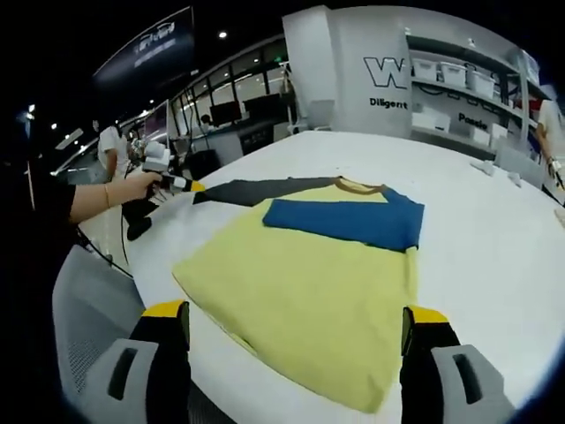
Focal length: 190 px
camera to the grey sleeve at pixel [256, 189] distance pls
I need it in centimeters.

Along the camera's viewing axis, the grey sleeve at pixel [256, 189] is 49.0 centimeters out.

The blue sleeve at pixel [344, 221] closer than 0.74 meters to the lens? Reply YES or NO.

YES

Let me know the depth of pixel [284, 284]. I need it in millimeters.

Measured from the camera, pixel [284, 284] is 243 millimeters away.

